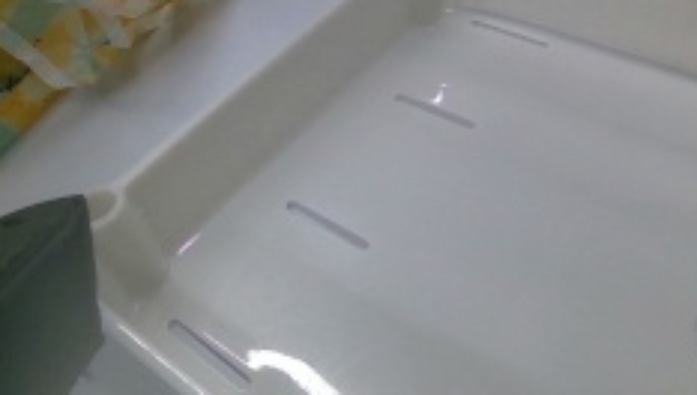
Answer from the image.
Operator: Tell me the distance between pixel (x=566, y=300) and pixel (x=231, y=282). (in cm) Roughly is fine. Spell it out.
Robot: Ten centimetres
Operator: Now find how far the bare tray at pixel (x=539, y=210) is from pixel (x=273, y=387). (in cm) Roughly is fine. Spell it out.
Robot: Ten centimetres
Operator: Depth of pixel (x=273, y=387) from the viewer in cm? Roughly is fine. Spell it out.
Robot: Eighteen centimetres
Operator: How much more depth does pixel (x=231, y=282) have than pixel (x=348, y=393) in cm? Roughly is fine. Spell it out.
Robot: Three centimetres
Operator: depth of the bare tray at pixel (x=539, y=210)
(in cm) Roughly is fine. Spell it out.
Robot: Twenty-one centimetres
